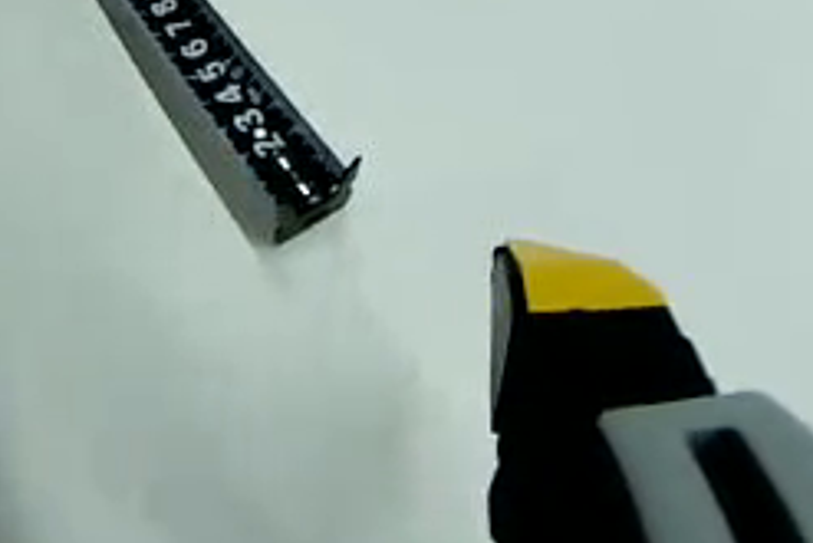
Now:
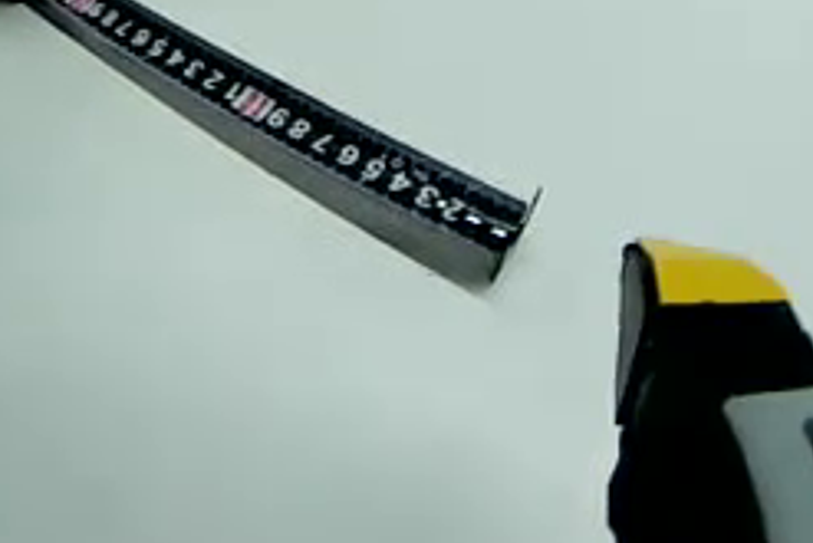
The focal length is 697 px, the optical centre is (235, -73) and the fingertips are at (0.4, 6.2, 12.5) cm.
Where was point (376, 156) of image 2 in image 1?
[221, 58]
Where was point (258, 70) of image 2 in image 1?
out of view
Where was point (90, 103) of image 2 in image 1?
out of view
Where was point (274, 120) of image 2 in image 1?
out of view
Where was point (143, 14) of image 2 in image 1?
out of view
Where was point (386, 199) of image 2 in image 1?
[204, 108]
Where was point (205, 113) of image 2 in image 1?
out of view
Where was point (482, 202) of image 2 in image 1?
[301, 148]
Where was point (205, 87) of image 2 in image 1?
out of view
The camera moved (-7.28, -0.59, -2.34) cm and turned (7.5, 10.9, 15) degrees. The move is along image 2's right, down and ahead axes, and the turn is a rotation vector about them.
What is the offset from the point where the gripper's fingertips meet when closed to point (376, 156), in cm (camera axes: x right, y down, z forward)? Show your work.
In image 1: (221, 58)
Lens distortion: small
Corrected for the turn = (221, 58) rotated by (-7.5, -10.9, -15) degrees = (134, 175)
Disparity in x = 134 - 376 = -242 px
Pixels from centre = 134 - 235 = -101 px
Depth = (focal length * move right - pixels from centre * move ahead) / disparity = (697 * (-7.28) - (-101) * (-2.34)) / (-242) = (-5074.16 - 236.34) / (-242) = -5310.5 / (-242) = 21.9 cm
Right of the camera ≈ 4.7 cm
Down from the camera ≈ 7.6 cm
Offset = (right, down, depth) - fingertips = (4.7, 7.6, 21.9) - (0.4, 6.2, 12.5) = (4.3, 1.4, 9.4) cm
Between the fingers? no
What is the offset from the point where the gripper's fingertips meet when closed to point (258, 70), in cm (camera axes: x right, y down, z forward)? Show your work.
In image 1: out of view, so can't triangulate
Depth by eye ≈ 24.8 cm
Right of the camera = (x - centre x) * depth / focal length = (258 - 235) * 24.8 / 697 = 0.8 cm
Down from the camera = (y - centre y) * depth / focal length = (70 - (-73)) * 24.8 / 697 = 5.1 cm
Offset = (right, down, depth) - fingertips = (0.8, 5.1, 24.8) - (0.4, 6.2, 12.5) = (0.4, -1.1, 12.3) cm
Between the fingers? no
